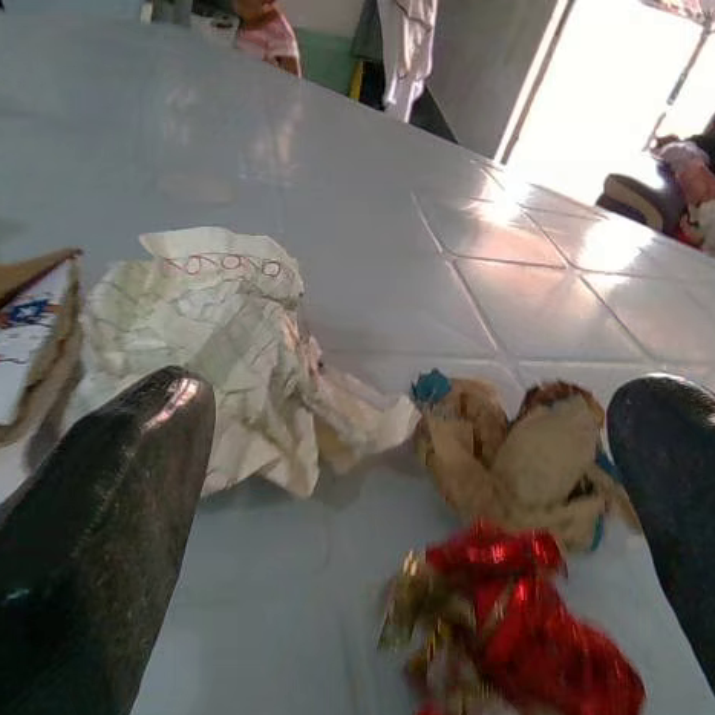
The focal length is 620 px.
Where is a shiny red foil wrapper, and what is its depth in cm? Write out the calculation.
Position in the image: (538, 654)
Opposite edges: (481, 672), (572, 615)
Apparent span = √((572 − 481)² + (672 − 615)²) = 107 px
Real span ≈ 2.4 cm
Distance from the camera = focal length × real span ÷ apparent span = 620 × 2.4 ÷ 107 = 13.9 cm
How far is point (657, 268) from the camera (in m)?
0.520
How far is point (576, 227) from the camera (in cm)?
54.5
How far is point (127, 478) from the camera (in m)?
0.068
